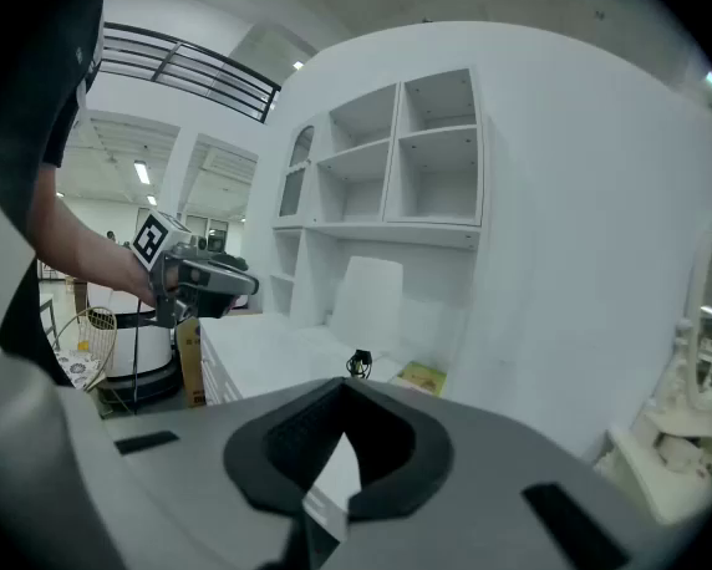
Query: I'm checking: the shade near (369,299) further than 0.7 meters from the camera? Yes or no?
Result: No
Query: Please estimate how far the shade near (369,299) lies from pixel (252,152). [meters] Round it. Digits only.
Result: 2.62
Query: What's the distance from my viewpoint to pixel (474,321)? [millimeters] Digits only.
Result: 461
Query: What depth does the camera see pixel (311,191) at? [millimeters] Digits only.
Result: 817
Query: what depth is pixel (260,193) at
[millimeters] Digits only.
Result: 1756
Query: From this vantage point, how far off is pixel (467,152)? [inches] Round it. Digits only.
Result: 21
